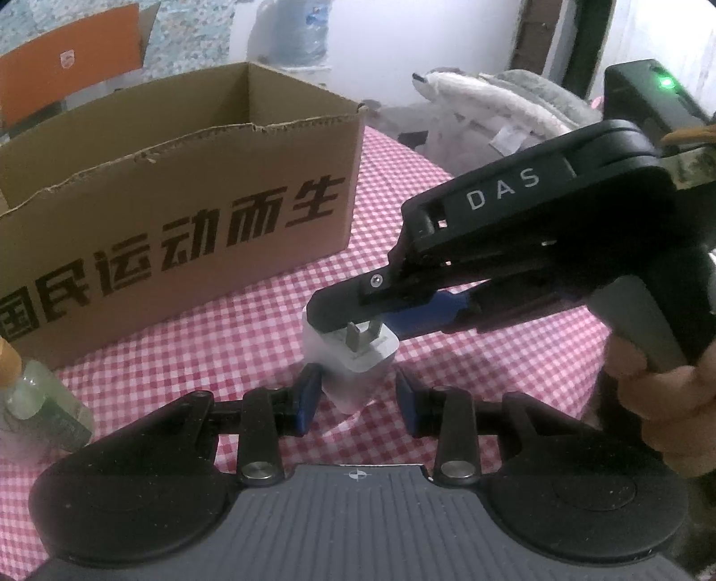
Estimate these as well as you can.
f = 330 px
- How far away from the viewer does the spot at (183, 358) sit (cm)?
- Looks like 17.4 cm.
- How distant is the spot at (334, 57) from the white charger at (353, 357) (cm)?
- Roughly 193.1 cm in a straight line.
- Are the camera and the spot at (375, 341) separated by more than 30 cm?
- no
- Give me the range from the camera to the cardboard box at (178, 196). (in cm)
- Roughly 14.1 cm from the viewpoint.
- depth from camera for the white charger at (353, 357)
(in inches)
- Approximately 5.3 in.
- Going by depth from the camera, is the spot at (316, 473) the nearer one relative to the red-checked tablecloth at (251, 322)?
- yes
